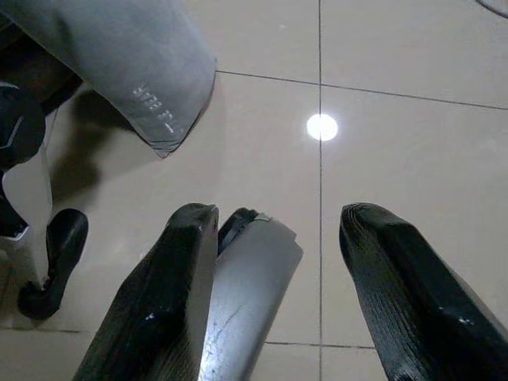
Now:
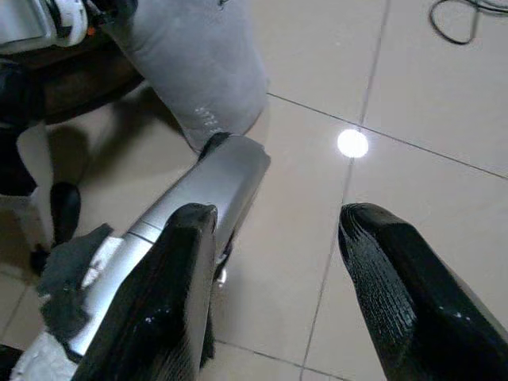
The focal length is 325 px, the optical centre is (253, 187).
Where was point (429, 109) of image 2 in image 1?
[384, 54]
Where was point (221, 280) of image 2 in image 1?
hidden
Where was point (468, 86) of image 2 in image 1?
[417, 23]
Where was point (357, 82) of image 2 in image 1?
[306, 42]
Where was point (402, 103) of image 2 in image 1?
[356, 53]
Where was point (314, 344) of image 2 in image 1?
[325, 321]
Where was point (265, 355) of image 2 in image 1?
[275, 346]
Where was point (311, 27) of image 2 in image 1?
out of view
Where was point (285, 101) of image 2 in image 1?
[235, 75]
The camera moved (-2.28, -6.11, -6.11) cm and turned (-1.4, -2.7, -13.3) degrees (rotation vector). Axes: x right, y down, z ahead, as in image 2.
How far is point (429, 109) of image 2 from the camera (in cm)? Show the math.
Same point in image 1: (384, 54)
Lens distortion: small
With the camera's turn undone = (384, 54) rotated by (1.4, 2.7, 13.3) degrees = (433, 78)
Parallax in y = 78 - 109 = -31 px
Pixels from centre = 78 - 187 = -109 px
Depth = (focal length · move down - pixels from centre · move ahead) / parallax = (325 · (-6.11) - (-109) · (-6.11)) / (-31) = (-1985.75 - 665.99) / (-31) = -2651.74 / (-31) = 85.5 cm
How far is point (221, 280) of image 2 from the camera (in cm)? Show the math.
Same point in image 1: hidden, so can't triangulate
Estimated depth ≈ 67.7 cm
